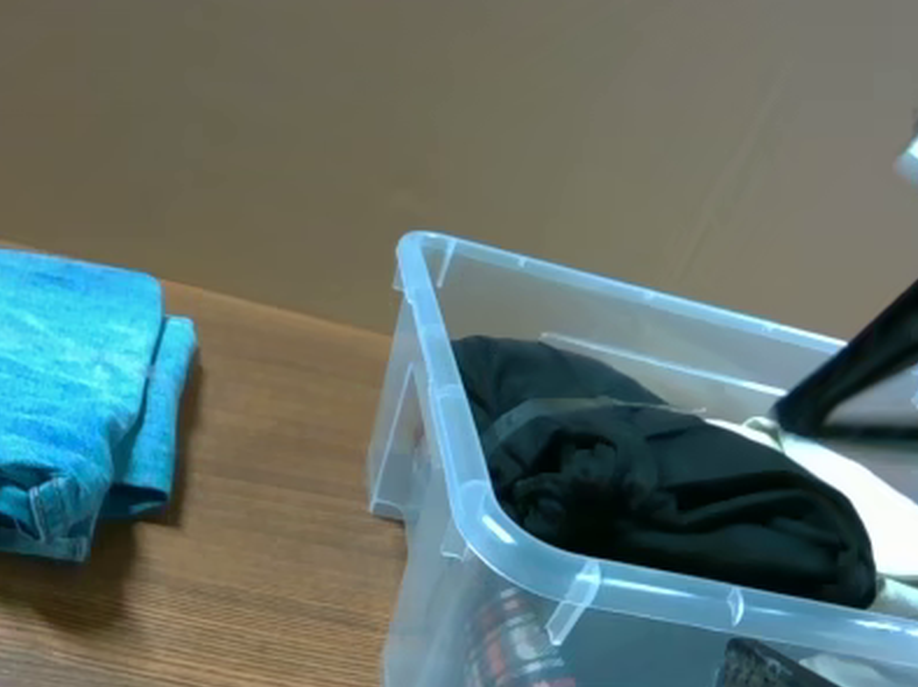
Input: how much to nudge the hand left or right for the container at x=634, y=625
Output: 79 millimetres to the right or so.
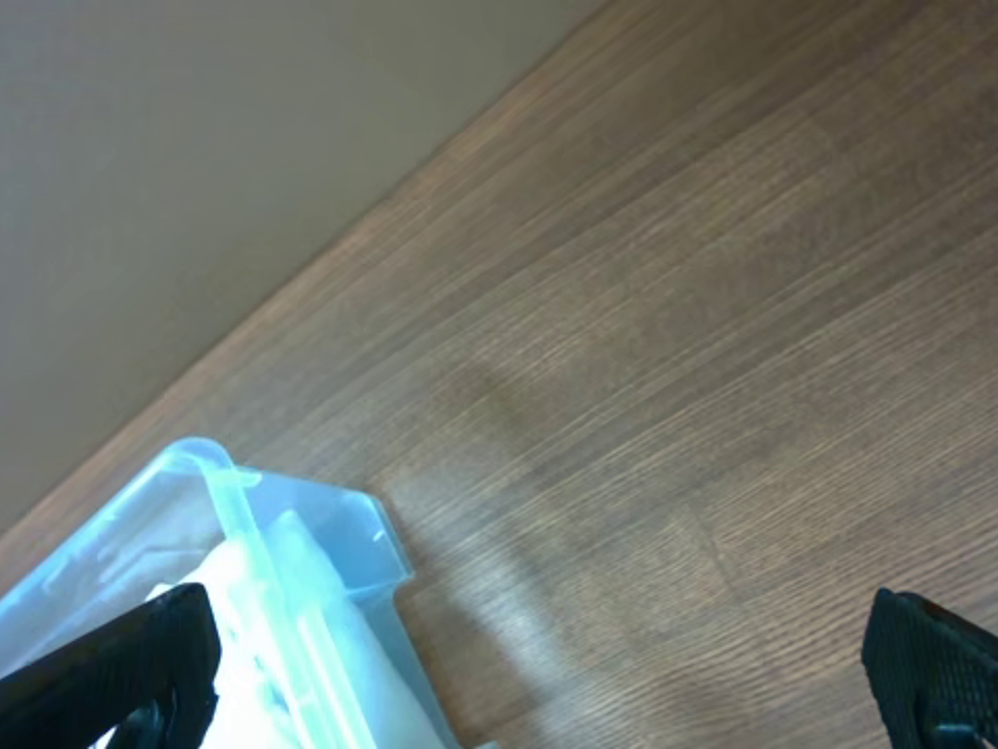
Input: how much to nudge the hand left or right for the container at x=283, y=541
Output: 127 millimetres to the left or so.
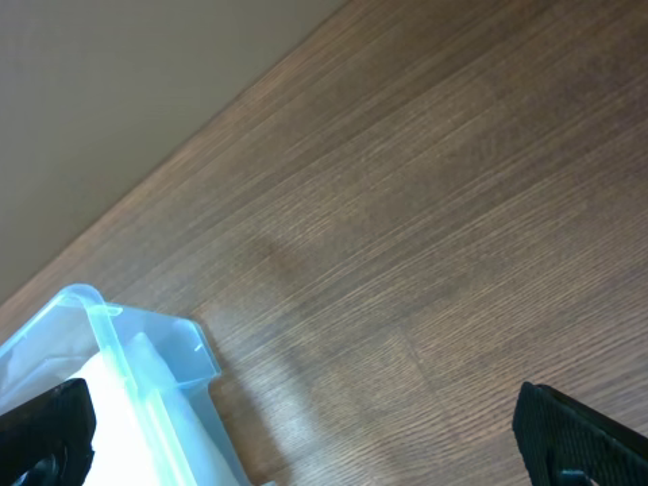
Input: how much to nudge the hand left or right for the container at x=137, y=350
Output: 128 millimetres to the left or so.
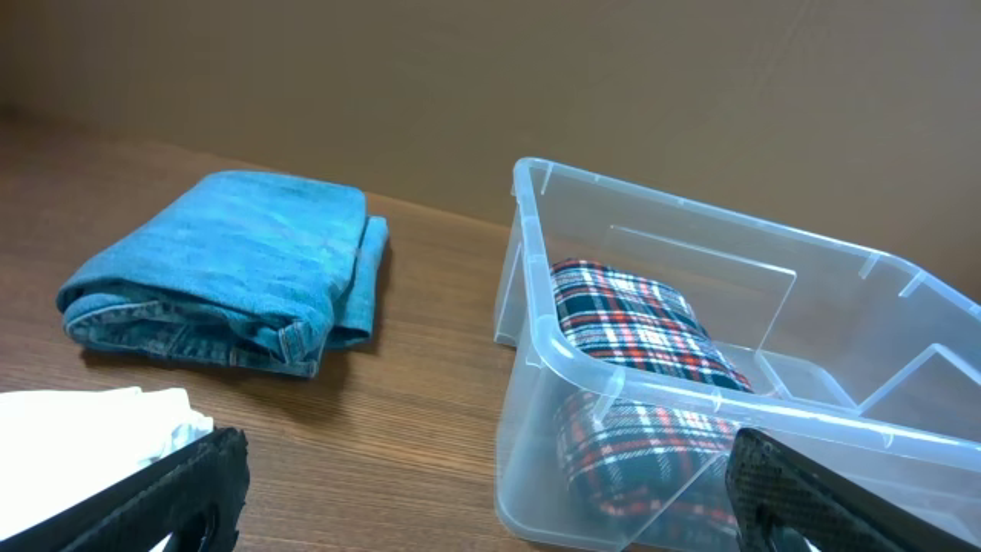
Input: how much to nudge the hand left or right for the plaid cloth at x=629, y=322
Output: 100 millimetres to the right or so.
